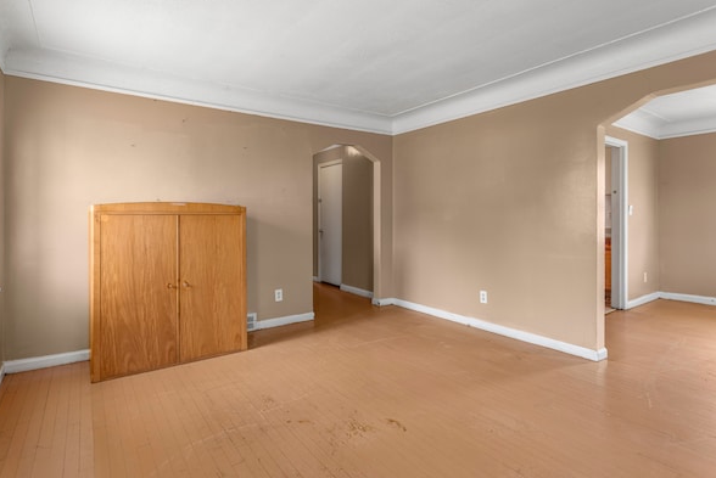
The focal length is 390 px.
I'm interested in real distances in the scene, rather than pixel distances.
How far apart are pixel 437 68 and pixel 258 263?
2.59m

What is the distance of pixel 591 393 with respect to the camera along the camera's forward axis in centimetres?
268

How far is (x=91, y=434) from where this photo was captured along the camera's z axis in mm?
2183

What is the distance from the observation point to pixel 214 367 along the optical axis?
3143mm

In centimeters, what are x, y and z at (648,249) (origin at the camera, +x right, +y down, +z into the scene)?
(406, 15, 547)

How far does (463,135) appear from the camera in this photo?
4.30 metres

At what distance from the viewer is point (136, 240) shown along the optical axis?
9.87ft

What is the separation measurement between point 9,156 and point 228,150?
1673mm

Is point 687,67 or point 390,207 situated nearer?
point 687,67

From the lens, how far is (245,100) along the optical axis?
396cm

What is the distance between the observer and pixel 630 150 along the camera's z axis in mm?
5045

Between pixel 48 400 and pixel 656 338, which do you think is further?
pixel 656 338

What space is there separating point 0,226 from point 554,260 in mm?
4441

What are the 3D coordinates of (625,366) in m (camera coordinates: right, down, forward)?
(2.14, 1.02, 3.15)

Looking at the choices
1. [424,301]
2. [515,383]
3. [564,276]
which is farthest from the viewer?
[424,301]

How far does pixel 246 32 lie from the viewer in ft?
8.71

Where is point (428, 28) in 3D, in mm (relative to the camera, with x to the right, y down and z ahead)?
(471, -1416, 2604)

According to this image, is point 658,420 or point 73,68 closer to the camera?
point 658,420

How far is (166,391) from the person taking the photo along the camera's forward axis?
2726mm

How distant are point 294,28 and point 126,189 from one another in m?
2.03

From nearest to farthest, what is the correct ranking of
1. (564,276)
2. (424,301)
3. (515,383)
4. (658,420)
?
(658,420) → (515,383) → (564,276) → (424,301)

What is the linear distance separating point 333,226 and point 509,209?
3.46 m

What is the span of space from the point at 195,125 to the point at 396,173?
100 inches
